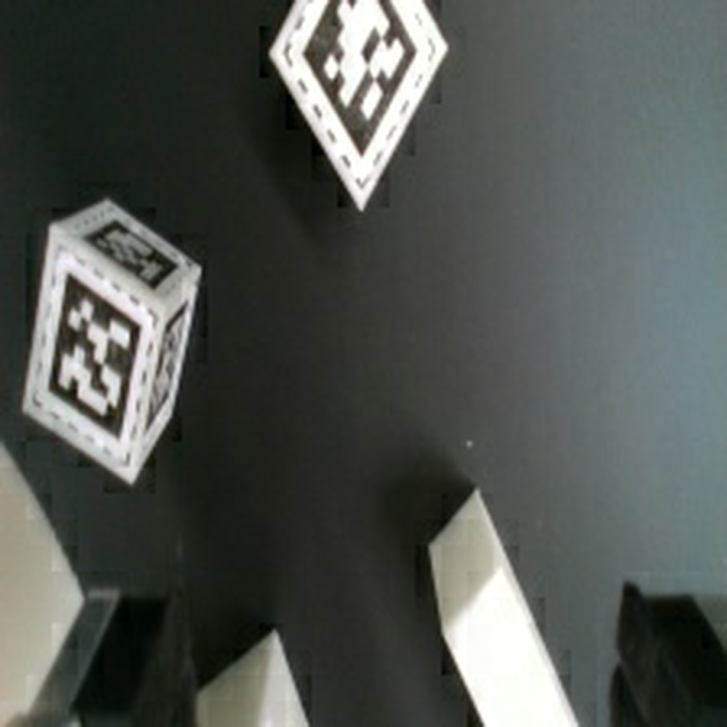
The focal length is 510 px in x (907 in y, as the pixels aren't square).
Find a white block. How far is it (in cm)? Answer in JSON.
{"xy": [494, 644], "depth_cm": 14.9}
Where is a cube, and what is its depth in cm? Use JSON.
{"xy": [118, 300], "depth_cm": 13.3}
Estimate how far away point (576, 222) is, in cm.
16.2
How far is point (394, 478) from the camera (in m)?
0.174
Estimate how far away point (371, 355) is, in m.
0.168
